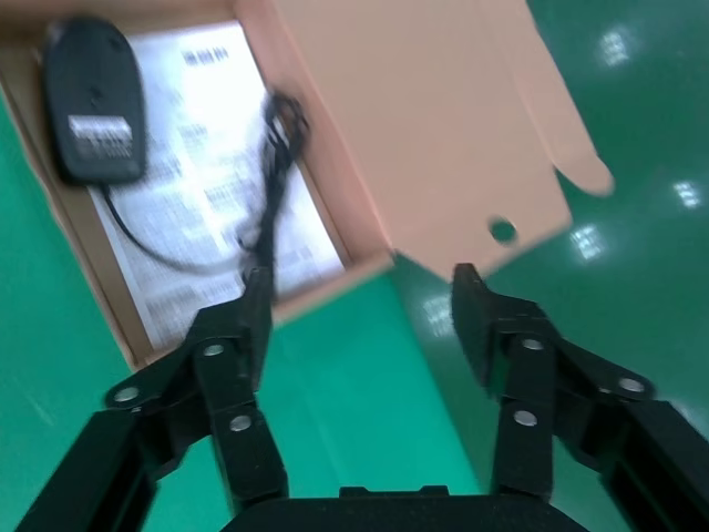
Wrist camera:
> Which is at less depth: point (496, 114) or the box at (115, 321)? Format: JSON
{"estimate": "box at (115, 321)"}
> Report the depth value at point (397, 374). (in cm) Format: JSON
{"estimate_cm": 38.0}
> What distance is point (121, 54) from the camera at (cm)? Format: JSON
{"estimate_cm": 29.9}
